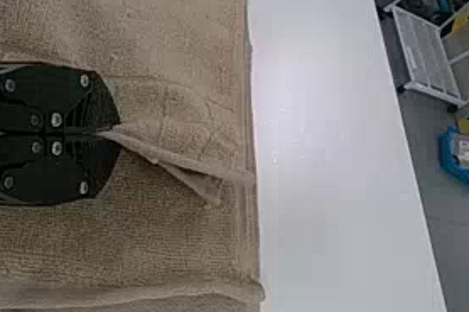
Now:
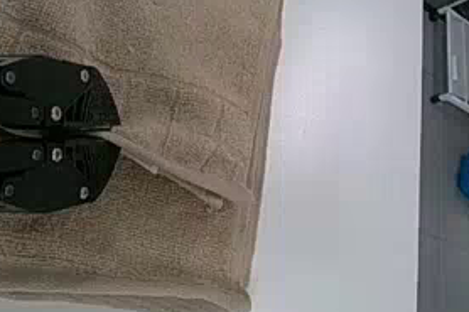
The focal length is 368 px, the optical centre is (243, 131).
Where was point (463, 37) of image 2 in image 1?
[412, 29]
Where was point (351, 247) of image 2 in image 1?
[360, 199]
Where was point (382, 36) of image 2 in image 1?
[341, 16]
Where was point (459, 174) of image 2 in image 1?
[440, 154]
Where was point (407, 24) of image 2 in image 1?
[361, 3]
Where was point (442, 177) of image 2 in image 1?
[425, 161]
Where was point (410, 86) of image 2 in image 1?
[377, 55]
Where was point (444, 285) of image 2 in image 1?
[453, 264]
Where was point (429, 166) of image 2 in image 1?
[410, 152]
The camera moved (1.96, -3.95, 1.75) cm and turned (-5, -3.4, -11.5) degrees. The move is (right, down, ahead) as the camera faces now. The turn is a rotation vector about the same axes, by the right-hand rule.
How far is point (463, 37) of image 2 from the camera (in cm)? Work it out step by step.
Same point in image 1: (412, 29)
Lens distortion: small
Without the rotation = (412, 29) rotated by (5, 3.4, 11.5) degrees = (465, 30)
Shift in y = 30 - 37 = -7 px, too small to triangulate
Depth ≈ 189.0 cm
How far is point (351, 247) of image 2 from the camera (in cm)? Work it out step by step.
Same point in image 1: (360, 199)
Lens distortion: small
Without the rotation = (360, 199) rotated by (5, 3.4, 11.5) degrees = (370, 192)
Shift in y = 192 - 247 = -55 px
Pixels from centre = 192 - 131 = 61 px
Depth = (focal length × move down - pixels from centre × move ahead) / shift = (368 × (-3.95) - 61 × 1.75) / (-55) = (-1453.6 - 106.75) / (-55) = -1560.35 / (-55) = 28.4 cm
